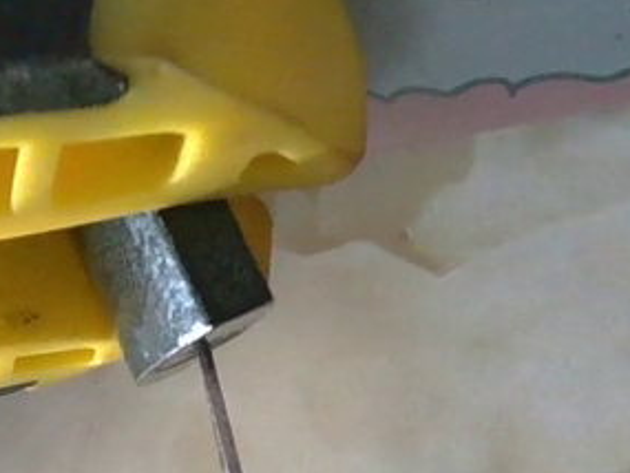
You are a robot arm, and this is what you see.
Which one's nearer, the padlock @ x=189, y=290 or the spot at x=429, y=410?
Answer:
the padlock @ x=189, y=290
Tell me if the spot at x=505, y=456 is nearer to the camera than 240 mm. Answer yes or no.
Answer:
yes
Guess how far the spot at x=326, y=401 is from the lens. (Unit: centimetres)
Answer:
12.4 cm
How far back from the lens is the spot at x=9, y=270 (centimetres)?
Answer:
9.7 cm
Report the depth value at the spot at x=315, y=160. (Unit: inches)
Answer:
3.1 in
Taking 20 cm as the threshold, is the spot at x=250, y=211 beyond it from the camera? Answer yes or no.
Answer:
no
